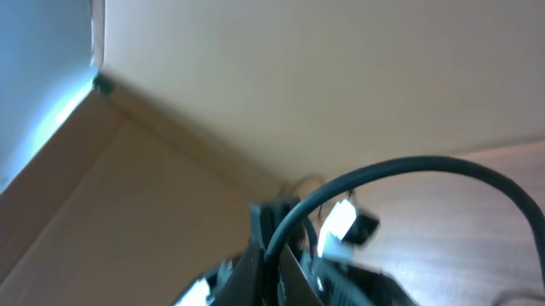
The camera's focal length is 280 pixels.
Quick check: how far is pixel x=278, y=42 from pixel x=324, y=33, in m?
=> 0.098 meters
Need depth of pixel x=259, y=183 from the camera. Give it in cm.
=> 107.5 centimeters
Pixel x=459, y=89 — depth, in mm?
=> 443 millimeters
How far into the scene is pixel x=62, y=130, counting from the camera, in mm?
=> 812 millimeters
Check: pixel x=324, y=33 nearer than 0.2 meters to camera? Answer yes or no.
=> no
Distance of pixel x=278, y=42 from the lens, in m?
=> 0.524 meters
